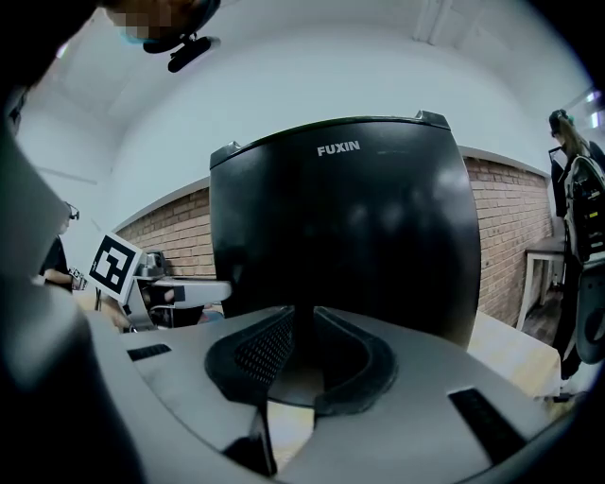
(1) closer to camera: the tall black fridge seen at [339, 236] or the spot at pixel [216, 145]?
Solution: The tall black fridge seen at [339, 236]
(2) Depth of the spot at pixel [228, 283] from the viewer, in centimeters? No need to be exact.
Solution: Roughly 18 centimeters
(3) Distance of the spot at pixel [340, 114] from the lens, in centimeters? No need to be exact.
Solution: Roughly 51 centimeters
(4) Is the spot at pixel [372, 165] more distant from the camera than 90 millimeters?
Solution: Yes
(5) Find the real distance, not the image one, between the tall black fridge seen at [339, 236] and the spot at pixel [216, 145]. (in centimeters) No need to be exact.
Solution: Roughly 82 centimeters
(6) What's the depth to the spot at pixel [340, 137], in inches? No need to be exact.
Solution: Roughly 6 inches
